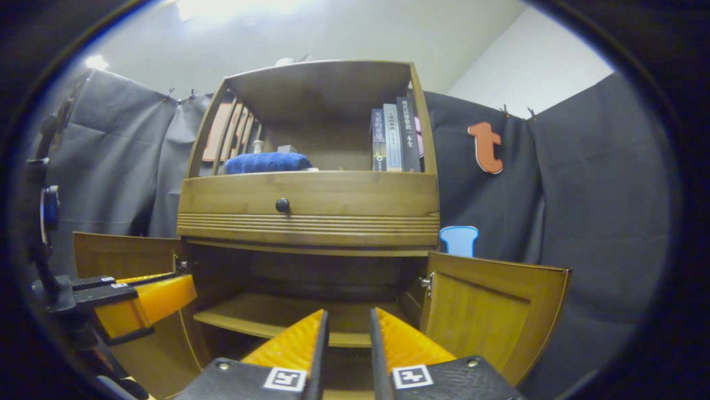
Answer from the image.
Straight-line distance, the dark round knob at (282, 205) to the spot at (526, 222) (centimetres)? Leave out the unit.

91.8

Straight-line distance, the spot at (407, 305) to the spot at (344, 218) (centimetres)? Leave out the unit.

30.0

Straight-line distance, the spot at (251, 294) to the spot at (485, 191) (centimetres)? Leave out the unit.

93.3

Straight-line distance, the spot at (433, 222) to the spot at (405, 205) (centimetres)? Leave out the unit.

5.7

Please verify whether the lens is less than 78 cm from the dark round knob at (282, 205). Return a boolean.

True

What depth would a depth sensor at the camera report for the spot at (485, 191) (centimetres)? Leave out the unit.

77.7

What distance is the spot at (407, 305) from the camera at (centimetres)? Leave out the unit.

44.4

